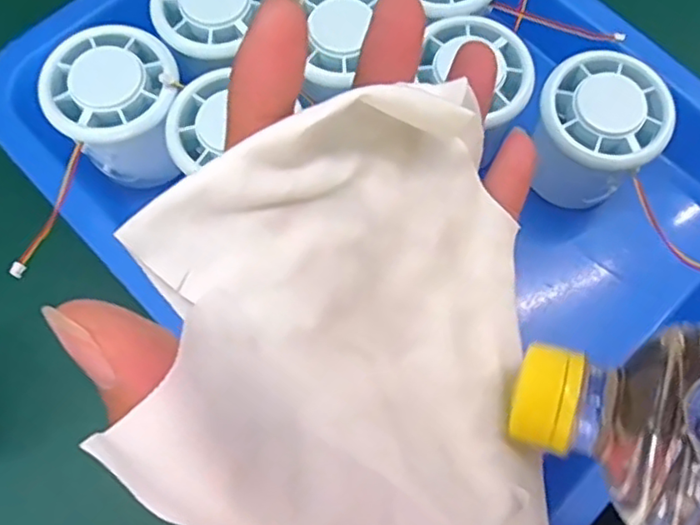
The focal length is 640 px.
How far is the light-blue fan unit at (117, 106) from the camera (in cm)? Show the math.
Edge pixels: (121, 24), (121, 184)
Physical span ~ 7.4 cm
Apparent span = 184 - 24 = 160 px
Distance = focal length * physical span / apparent span = 640 * 7.4 / 160 = 29.6 cm
